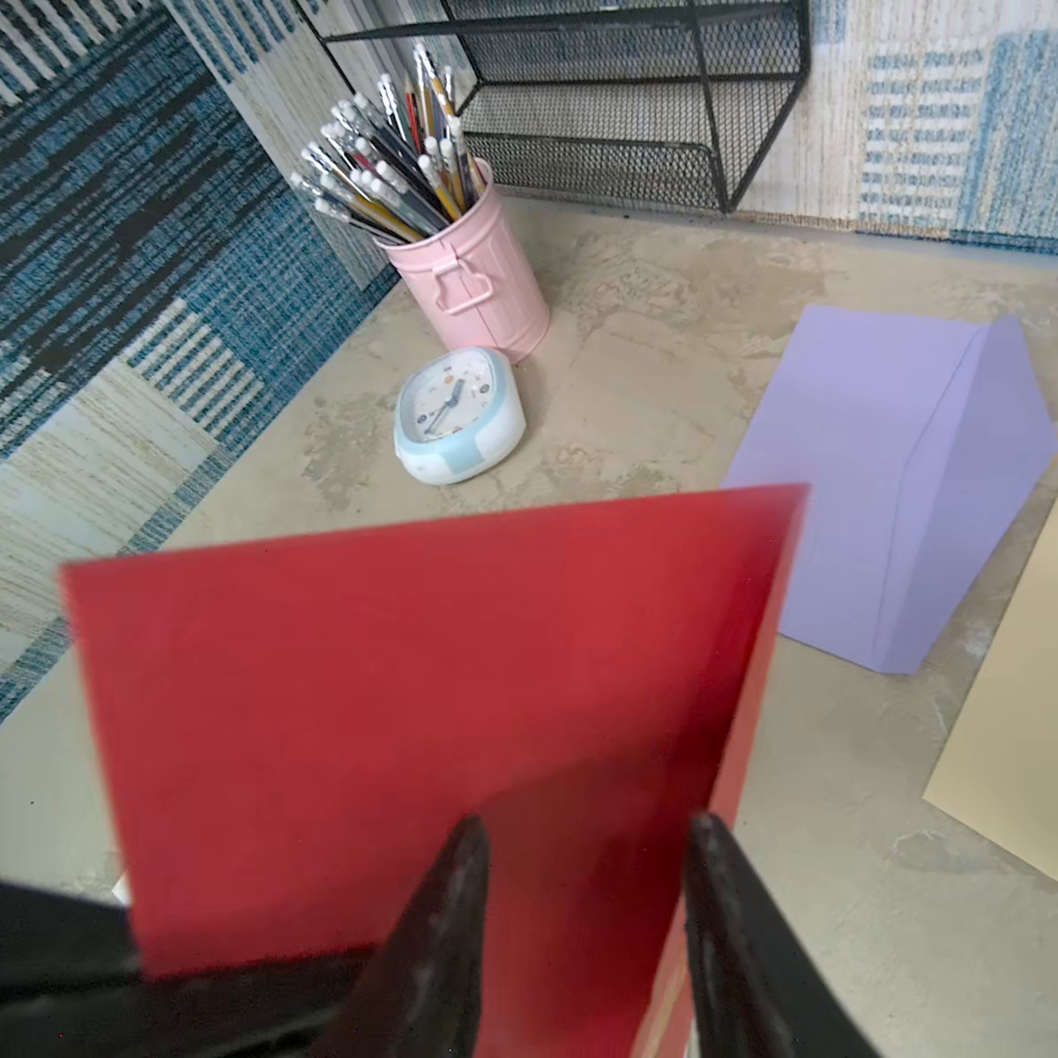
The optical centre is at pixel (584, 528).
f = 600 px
in camera coordinates (x right, y up, z forward), what is the position of the purple envelope? use centimeters.
Answer: [19.0, 6.3, 35.3]
